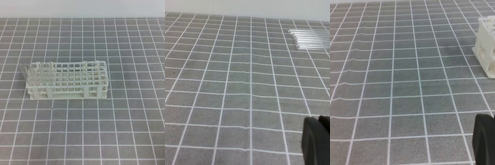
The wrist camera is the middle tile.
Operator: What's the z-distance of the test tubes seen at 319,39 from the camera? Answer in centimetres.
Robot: 59
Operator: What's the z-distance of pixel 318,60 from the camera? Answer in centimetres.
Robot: 49
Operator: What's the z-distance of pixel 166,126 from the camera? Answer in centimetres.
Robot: 29
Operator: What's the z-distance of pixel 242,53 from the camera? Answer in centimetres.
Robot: 50
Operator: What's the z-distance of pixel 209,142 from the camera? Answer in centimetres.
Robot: 27
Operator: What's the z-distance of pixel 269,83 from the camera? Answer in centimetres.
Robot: 40
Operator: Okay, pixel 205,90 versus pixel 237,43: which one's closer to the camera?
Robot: pixel 205,90
